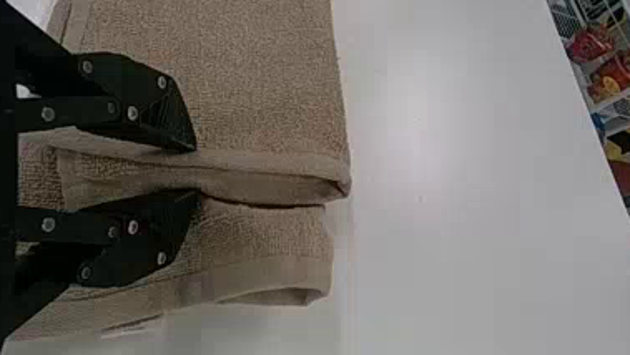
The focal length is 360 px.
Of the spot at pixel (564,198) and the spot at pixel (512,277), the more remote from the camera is the spot at pixel (564,198).
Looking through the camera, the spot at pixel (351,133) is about 26.4 centimetres away.
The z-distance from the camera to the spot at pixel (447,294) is 24.3 centimetres.
